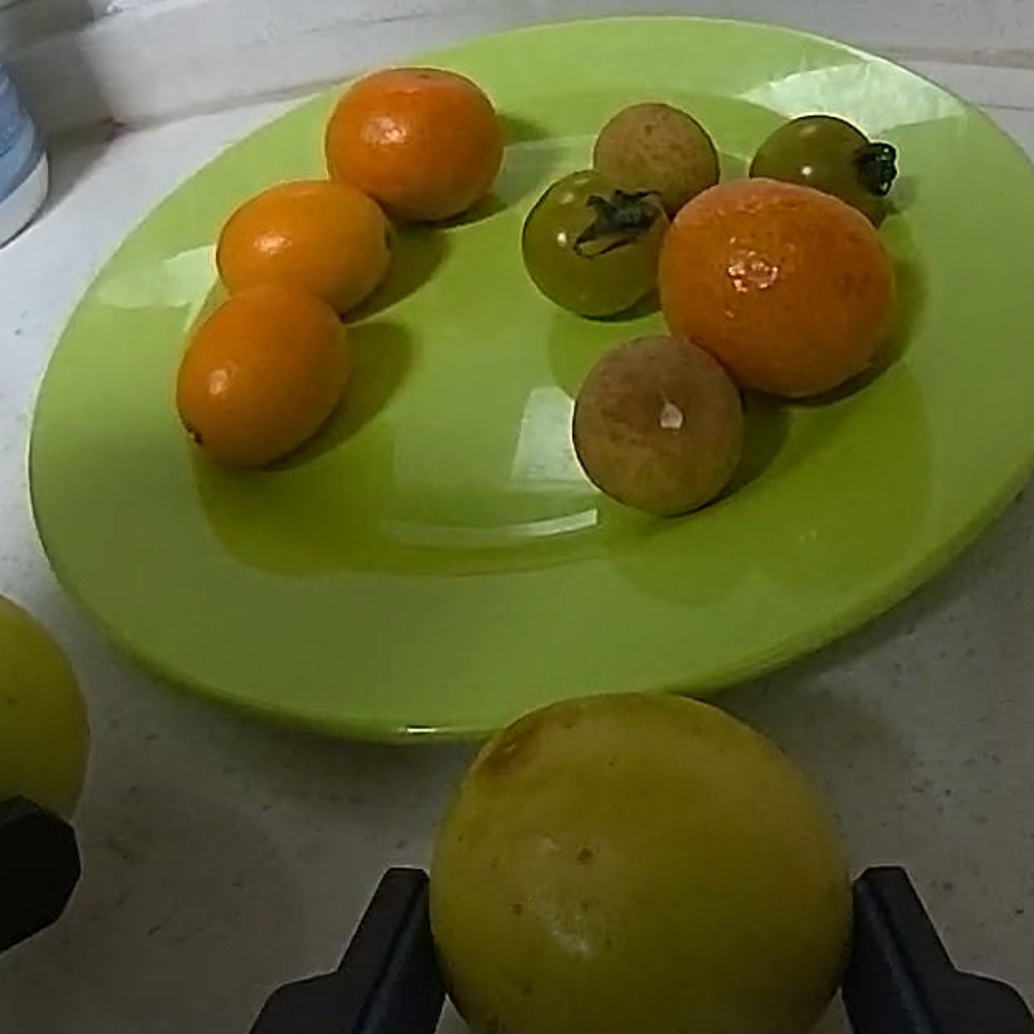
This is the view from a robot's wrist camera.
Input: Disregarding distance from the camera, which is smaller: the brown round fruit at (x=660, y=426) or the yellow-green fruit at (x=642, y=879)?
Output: brown round fruit
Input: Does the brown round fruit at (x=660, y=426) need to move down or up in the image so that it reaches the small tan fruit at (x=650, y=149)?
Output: up
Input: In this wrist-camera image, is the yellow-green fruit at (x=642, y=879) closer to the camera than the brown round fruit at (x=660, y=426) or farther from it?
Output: closer
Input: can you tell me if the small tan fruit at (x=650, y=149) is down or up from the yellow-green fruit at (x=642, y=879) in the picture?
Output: up
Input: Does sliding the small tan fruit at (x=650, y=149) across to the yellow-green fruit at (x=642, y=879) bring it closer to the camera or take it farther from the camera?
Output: closer
